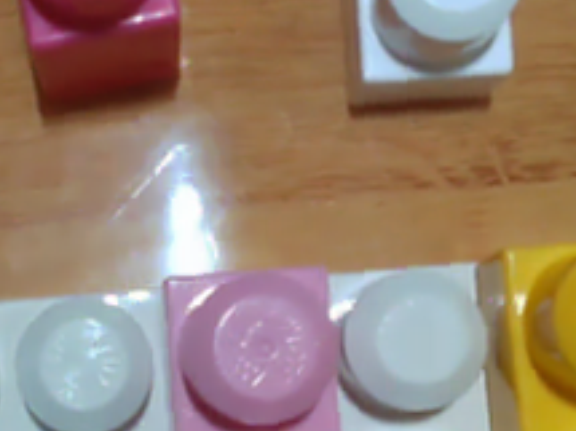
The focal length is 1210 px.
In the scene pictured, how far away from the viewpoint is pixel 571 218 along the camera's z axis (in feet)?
0.931

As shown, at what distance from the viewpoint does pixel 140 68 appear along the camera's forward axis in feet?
0.869

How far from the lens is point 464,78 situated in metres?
0.270

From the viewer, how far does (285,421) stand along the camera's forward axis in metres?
0.201

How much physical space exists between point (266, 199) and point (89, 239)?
4.1 centimetres

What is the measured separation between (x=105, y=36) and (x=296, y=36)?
0.056m

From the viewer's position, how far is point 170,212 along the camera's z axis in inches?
10.76

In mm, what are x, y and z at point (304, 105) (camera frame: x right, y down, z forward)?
(3, -25, 281)

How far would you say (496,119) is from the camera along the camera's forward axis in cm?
28.6

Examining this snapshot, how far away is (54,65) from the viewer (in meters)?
0.251

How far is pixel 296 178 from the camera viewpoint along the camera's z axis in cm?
27.8

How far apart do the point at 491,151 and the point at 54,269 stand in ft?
0.332

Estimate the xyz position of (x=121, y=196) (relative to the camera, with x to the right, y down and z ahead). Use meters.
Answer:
(-0.037, -0.004, 0.273)

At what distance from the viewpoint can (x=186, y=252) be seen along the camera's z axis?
27.2 centimetres

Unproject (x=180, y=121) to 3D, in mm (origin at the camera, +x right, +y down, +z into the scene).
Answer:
(-24, -21, 277)
